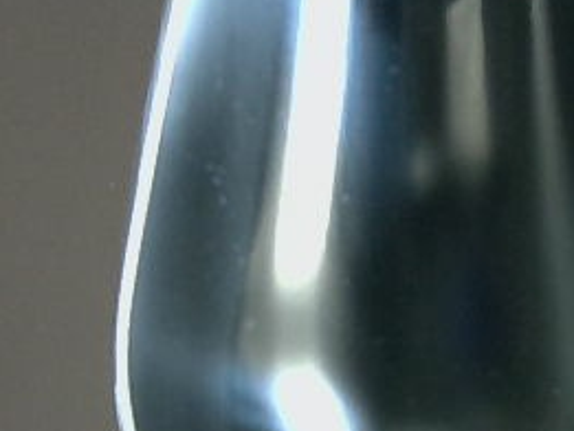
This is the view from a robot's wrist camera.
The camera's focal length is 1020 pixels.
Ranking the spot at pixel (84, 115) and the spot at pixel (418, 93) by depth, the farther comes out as the spot at pixel (84, 115).
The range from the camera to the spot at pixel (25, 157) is two hundred eighty-seven millimetres.
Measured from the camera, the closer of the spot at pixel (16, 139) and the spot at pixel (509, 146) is the spot at pixel (509, 146).
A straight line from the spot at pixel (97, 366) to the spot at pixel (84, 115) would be sixty-eight millimetres long.
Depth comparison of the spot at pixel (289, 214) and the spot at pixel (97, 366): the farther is the spot at pixel (97, 366).
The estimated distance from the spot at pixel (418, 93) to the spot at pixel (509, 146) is fourteen millimetres.
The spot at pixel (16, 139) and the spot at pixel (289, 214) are one hundred sixty-six millimetres apart.
